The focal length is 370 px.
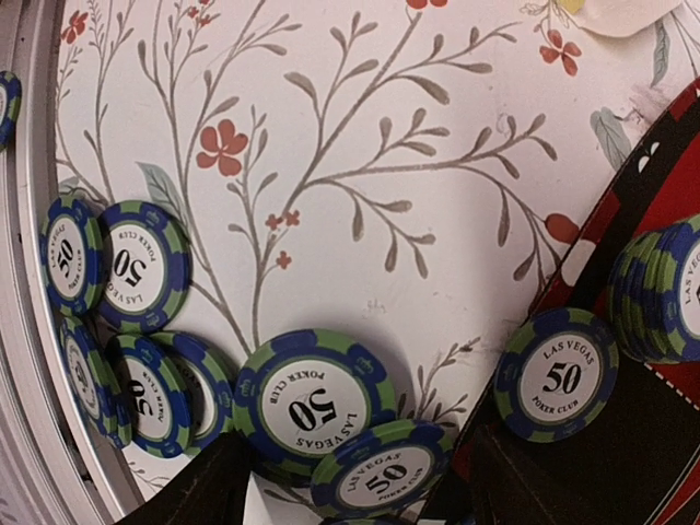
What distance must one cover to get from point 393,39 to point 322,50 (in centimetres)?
2.0

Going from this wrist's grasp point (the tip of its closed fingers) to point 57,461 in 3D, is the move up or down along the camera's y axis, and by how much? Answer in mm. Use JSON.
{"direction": "down", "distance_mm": 31}

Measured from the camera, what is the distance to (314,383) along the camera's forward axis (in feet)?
0.288

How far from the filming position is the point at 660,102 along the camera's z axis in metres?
0.086

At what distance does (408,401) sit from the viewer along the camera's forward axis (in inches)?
3.75

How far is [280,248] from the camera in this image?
0.095 m

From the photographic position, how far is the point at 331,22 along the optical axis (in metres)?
0.092

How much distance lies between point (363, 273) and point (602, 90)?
0.300 ft

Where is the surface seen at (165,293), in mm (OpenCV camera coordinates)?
(-52, 9, 96)

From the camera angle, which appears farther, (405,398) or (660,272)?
(405,398)

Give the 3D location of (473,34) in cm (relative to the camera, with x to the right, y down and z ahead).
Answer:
(3.4, -6.4, 8.9)

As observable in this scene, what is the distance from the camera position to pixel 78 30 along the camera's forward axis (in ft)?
0.317

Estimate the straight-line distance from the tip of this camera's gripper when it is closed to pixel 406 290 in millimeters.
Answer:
46

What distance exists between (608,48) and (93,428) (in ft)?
0.716

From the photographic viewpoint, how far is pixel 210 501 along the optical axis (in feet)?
0.229

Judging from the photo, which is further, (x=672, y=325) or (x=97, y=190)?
(x=97, y=190)

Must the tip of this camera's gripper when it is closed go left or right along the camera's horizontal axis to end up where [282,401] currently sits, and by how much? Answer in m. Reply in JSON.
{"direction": "left", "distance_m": 0.019}

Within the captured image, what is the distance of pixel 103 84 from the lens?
0.317ft

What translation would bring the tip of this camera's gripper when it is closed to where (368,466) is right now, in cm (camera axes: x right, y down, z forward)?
(0.3, 0.1, -0.7)

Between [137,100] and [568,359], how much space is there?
148 mm

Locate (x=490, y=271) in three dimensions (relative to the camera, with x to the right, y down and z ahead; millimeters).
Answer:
(36, 3, 92)

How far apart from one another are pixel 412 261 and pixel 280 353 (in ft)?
0.131

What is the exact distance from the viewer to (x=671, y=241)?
6.8 cm

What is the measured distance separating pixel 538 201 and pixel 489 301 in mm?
30

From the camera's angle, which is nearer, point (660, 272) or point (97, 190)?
point (660, 272)
